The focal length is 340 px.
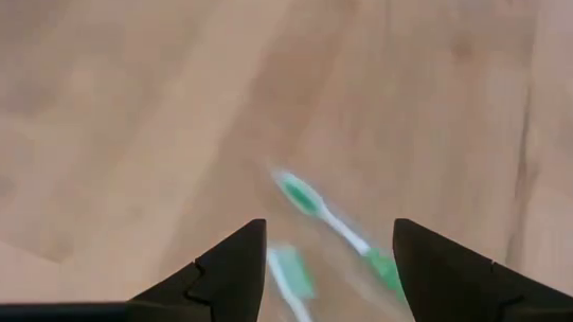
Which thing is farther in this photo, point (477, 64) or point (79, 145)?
point (477, 64)

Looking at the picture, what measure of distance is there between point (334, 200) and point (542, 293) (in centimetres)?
15.1

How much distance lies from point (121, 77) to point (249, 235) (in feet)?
0.612

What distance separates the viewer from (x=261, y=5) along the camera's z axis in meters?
0.262

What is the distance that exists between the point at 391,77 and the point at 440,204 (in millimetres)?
96

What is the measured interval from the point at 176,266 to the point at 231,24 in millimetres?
171

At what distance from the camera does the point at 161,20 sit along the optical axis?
0.821ft

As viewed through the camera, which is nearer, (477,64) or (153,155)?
(153,155)

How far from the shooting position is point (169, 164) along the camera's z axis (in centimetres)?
21.0

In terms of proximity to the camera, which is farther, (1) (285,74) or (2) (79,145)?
(1) (285,74)

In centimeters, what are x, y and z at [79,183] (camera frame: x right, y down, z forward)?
(-12.1, 1.3, 20.3)

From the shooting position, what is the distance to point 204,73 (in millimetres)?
236

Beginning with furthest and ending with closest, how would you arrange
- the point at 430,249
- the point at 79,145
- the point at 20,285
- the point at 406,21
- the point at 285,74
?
1. the point at 406,21
2. the point at 285,74
3. the point at 79,145
4. the point at 20,285
5. the point at 430,249

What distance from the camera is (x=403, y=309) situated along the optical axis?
18.7 centimetres

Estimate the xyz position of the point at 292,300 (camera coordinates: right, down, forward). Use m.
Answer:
(0.004, 0.076, 0.186)

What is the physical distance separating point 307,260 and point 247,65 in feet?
0.451

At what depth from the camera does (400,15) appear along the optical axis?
0.880 feet

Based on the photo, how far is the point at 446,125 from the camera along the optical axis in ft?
0.769

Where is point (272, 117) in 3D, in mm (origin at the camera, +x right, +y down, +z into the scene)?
(-9, -29, 228)

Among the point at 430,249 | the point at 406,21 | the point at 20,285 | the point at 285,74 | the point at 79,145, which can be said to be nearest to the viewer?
the point at 430,249

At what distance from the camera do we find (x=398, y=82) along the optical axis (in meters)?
0.245

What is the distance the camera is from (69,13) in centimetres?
24.7

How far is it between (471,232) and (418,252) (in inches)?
5.81
